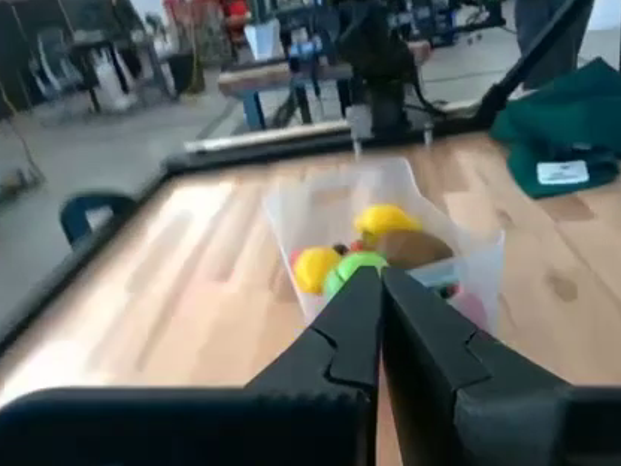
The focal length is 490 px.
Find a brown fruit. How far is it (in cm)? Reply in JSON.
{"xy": [409, 248], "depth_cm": 36.5}
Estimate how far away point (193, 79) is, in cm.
511.3
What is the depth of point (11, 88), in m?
4.492
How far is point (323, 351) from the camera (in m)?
0.066
